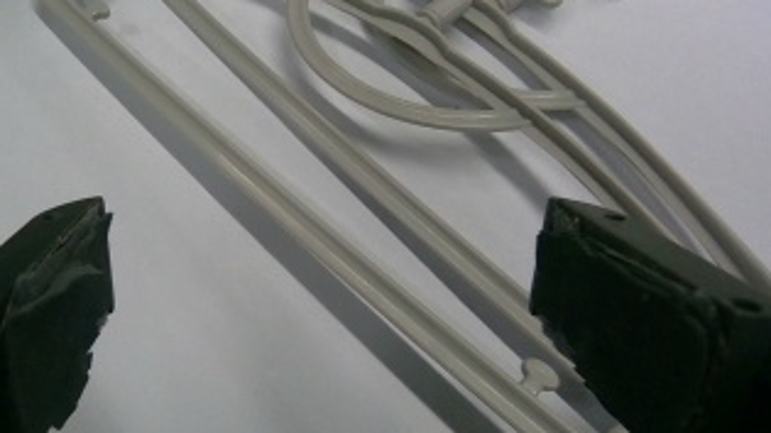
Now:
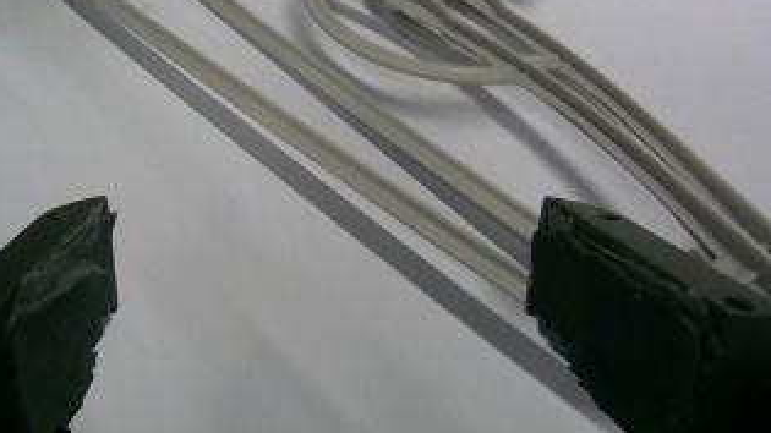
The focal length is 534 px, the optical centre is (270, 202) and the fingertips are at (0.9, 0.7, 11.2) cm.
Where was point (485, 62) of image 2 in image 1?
[486, 103]
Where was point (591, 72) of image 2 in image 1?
[608, 113]
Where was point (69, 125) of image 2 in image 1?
[36, 164]
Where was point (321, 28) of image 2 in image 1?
[307, 63]
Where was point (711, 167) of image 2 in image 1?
[729, 227]
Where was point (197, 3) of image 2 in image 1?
[181, 24]
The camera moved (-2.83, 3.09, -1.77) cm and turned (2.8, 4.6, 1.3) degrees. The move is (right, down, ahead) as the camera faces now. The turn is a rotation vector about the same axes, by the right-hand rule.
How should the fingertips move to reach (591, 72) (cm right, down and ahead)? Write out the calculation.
In image 1: (608, 113)
Lens distortion: small
Without the rotation = (608, 113) rotated by (-2.8, -4.6, -1.3) degrees = (547, 136)
Parallax in y = 136 - 72 = 64 px
Pixels from centre = 136 - 202 = -66 px
Depth = (focal length * move down - pixels from centre * move ahead) / parallax = (534 * 3.09 - (-66) * (-1.77)) / 64 = (1650.06 - 116.82) / 64 = 1533.24 / 64 = 24.0 cm
Right of the camera ~ 14.6 cm
Down from the camera ~ -5.9 cm
Offset = (right, down, depth) - fingertips = (14.6, -5.9, 24.0) - (0.9, 0.7, 11.2) = (13.7, -6.6, 12.8) cm
Between the fingers? no
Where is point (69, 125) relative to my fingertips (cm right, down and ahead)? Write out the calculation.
In image 1: (36, 164)
Lens distortion: small
Without the rotation = (36, 164) rotated by (-2.8, -4.6, -1.3) degrees = (-17, 195)
Parallax in x = -17 - 69 = -86 px
Pixels from centre = -17 - 270 = -287 px
Depth = (focal length * move right - pixels from centre * move ahead) / parallax = (534 * (-2.83) - (-287) * (-1.77)) / (-86) = (-1511.22 - 507.99) / (-86) = -2019.21 / (-86) = 23.5 cm
Right of the camera = (x - centre x) * depth / focal length = (69 - 270) * 23.5 / 534 = -8.8 cm
Down from the camera = (y - centre y) * depth / focal length = (125 - 202) * 23.5 / 534 = -3.4 cm
Offset = (right, down, depth) - fingertips = (-8.8, -3.4, 23.5) - (0.9, 0.7, 11.2) = (-9.7, -4.1, 12.3) cm
Between the fingers? no
